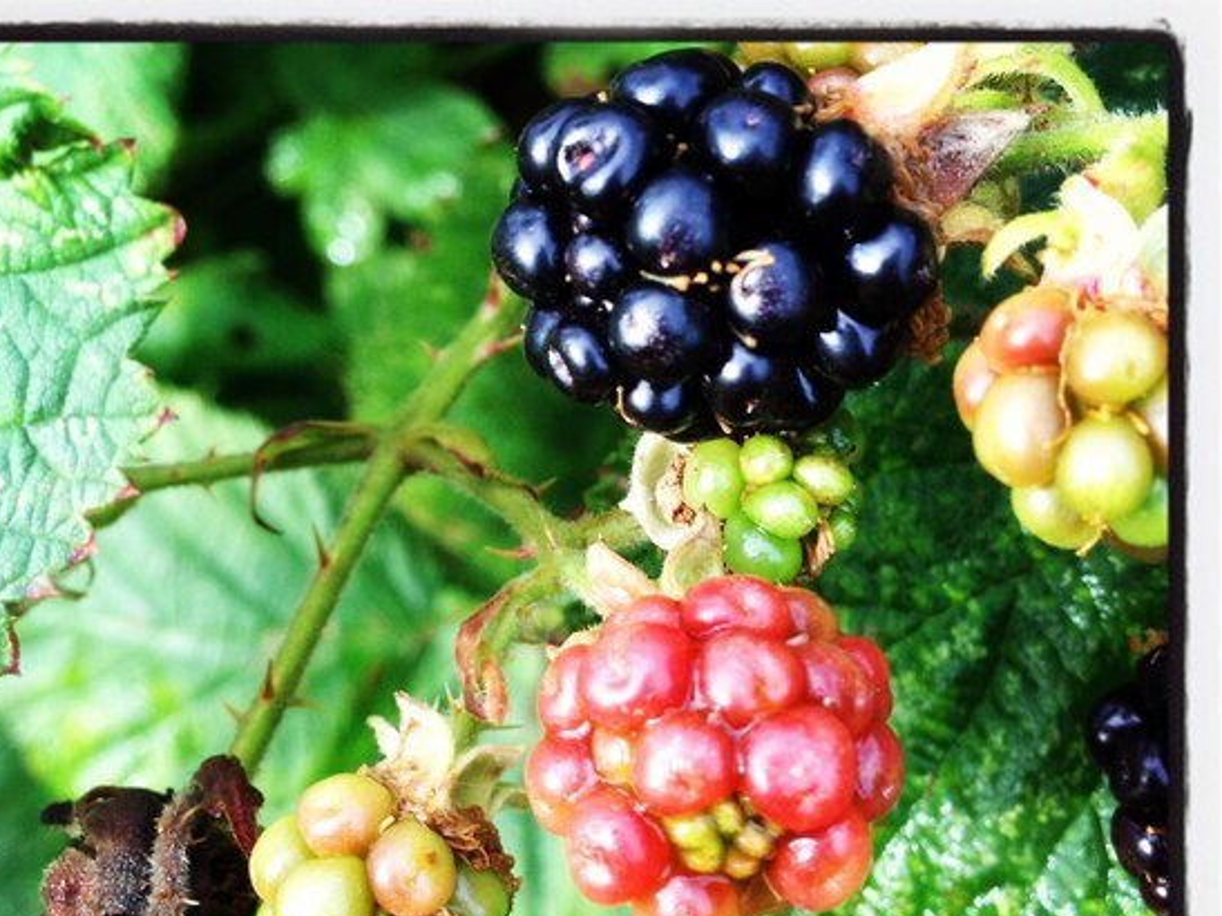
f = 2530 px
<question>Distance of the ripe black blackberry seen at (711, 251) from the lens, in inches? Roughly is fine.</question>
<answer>Roughly 5 in.</answer>
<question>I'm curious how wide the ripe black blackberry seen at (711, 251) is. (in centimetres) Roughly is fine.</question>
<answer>Roughly 2 cm.</answer>
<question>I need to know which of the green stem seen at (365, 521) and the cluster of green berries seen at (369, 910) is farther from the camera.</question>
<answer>The green stem.</answer>
